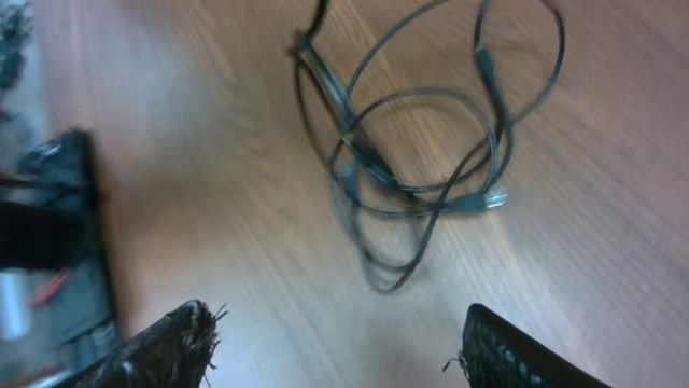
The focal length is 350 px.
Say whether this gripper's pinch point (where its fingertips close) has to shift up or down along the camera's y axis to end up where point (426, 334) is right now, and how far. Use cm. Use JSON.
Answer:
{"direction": "down", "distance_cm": 8.2}

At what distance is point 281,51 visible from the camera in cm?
40.9

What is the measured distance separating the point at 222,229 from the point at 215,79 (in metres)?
0.19

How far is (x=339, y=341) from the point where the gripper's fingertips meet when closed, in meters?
0.23

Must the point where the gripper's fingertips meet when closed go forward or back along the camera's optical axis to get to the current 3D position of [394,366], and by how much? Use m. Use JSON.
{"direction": "forward", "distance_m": 0.189}

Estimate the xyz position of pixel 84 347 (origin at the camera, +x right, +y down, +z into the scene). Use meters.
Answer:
(-0.255, 0.154, 0.343)

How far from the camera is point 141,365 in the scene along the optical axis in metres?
0.06

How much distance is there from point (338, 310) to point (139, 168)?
0.29 m

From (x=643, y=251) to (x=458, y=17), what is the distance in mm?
272

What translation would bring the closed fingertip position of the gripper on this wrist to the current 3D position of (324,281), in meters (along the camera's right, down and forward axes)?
(-0.015, 0.047, 0.223)

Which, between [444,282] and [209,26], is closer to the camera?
[444,282]

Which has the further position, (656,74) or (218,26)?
(218,26)

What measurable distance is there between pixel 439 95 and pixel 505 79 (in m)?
0.06

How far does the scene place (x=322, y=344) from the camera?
302mm

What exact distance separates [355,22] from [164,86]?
0.25 m

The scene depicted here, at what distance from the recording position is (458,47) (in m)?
0.35

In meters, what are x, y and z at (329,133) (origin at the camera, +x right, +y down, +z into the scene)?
(-0.012, -0.061, 0.361)

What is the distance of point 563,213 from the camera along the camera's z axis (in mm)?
286

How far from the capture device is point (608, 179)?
11.22 inches

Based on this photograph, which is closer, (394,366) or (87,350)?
(394,366)

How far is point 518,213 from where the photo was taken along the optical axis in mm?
294

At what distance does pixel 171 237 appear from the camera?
0.37 metres

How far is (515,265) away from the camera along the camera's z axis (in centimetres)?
28.3

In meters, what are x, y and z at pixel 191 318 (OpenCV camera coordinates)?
(-0.035, 0.030, 0.081)

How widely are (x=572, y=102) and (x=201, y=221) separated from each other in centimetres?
37.5

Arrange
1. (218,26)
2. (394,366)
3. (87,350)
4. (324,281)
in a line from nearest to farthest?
(394,366), (324,281), (87,350), (218,26)

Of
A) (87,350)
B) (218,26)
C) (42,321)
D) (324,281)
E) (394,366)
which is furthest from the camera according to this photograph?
(218,26)
